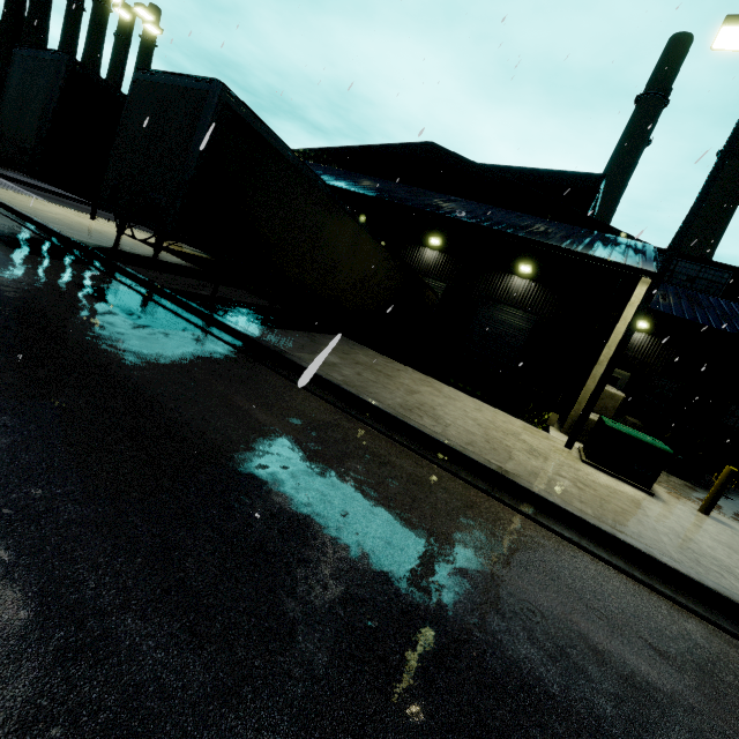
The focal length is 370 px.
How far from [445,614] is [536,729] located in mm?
863

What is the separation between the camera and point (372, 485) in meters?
4.65

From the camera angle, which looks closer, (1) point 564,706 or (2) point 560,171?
(1) point 564,706

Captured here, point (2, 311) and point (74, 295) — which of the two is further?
point (74, 295)

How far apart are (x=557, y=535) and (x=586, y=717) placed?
9.12 feet

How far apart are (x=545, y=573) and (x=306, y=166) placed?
9.27 m

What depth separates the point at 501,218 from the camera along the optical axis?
15.7 m

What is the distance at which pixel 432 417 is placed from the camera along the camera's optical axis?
25.0ft

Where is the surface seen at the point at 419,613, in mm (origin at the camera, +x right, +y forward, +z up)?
(408, 3000, -1983)

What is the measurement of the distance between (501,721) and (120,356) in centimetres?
607

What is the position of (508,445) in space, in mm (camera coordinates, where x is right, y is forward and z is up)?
(2920, 7754, -1587)

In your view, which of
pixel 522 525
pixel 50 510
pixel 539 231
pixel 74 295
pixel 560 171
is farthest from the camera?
pixel 560 171

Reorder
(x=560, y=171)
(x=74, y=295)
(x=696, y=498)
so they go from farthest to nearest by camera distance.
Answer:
(x=560, y=171) → (x=696, y=498) → (x=74, y=295)

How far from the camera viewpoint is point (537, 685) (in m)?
2.77

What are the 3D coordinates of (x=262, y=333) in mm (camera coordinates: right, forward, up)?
(-2649, 9164, 902)

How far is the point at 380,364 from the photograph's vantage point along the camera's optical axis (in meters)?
11.0

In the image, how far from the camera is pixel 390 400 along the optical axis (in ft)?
25.2

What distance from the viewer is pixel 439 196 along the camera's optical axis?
1877 centimetres

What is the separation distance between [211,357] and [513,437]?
674cm

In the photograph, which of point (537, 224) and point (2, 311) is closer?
point (2, 311)

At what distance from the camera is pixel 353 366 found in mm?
9375

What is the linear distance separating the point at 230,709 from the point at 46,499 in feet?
6.59

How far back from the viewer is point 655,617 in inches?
165
